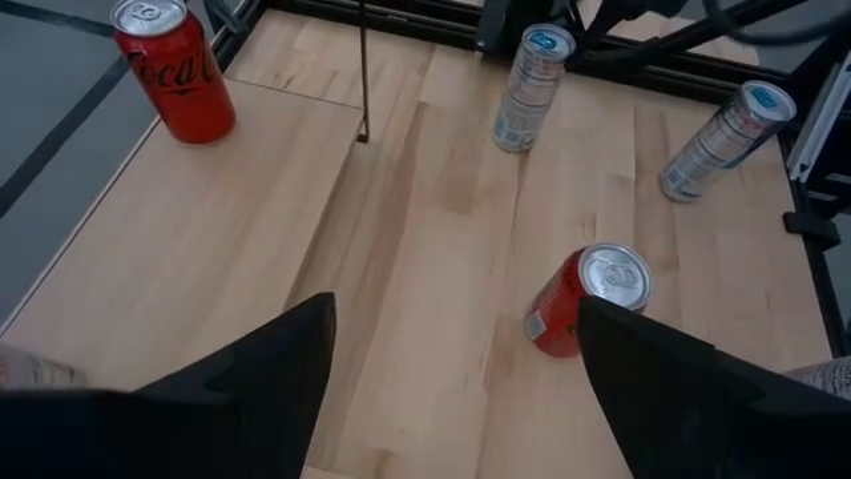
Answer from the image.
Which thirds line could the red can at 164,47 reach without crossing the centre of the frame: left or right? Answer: left
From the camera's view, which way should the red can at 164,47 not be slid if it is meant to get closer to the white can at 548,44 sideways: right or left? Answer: left
